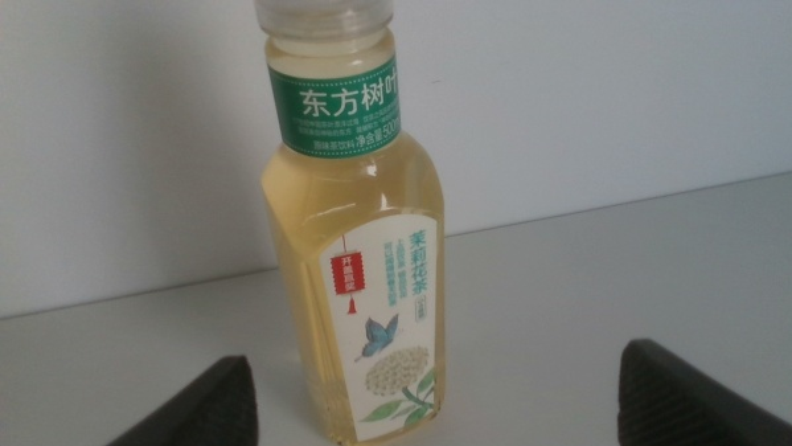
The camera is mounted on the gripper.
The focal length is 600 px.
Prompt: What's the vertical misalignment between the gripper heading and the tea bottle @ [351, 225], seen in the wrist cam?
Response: In the wrist view, the vertical jog that puts the tool tip in line with the tea bottle @ [351, 225] is 0.6 cm up.

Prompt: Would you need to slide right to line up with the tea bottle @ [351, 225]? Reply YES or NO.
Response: NO

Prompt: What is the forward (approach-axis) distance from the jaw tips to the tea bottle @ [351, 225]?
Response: In the pointing direction, the distance still to close between the jaws and the tea bottle @ [351, 225] is 8.4 cm.

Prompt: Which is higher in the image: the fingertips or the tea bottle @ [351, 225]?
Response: In the image, the tea bottle @ [351, 225] appears higher than the fingertips.

